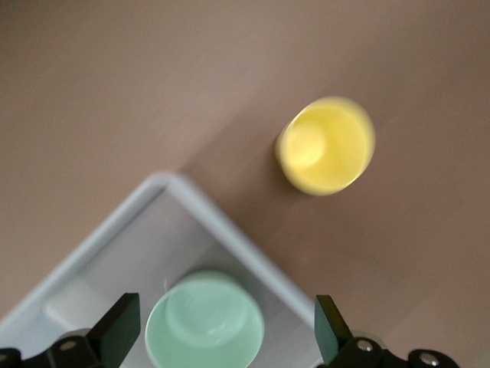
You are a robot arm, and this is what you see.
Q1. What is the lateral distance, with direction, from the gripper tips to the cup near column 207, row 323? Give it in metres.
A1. 0.038 m to the left

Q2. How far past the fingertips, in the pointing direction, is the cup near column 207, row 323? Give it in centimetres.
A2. 17.7 cm

